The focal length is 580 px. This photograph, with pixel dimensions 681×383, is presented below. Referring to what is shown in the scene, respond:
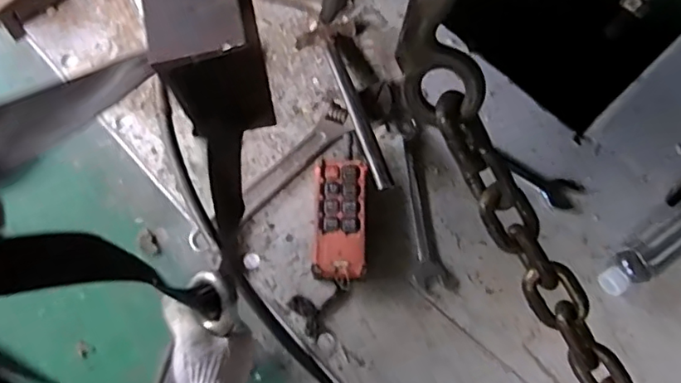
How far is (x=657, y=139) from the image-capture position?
2.863 ft

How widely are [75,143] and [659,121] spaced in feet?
4.051

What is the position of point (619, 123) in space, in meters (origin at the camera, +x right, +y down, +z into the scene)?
(0.414, -0.102, 0.876)

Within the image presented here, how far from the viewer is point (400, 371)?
29.25 inches

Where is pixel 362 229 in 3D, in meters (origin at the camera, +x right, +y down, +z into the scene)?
(0.028, 0.049, 0.758)

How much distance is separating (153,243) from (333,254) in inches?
29.95

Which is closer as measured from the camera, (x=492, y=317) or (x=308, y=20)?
(x=492, y=317)

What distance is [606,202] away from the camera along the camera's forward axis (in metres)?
0.846

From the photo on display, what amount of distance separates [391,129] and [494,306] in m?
0.288

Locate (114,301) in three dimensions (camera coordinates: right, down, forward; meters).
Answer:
(-0.512, 0.249, 1.288)

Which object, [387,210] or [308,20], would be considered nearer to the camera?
[387,210]

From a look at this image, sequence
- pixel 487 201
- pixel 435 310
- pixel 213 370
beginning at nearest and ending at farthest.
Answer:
pixel 487 201 → pixel 213 370 → pixel 435 310

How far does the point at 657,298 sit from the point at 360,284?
392 mm

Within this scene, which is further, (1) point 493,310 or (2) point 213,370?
(1) point 493,310

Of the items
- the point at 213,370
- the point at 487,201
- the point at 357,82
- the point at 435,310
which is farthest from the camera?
the point at 357,82

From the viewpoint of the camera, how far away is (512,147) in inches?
33.87

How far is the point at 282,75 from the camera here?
891mm

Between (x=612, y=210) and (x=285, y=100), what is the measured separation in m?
0.502

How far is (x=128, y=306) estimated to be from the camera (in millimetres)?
1290

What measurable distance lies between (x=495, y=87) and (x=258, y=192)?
396 mm

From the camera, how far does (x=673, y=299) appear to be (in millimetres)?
780

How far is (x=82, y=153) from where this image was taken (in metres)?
1.391

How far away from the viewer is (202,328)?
0.566 metres
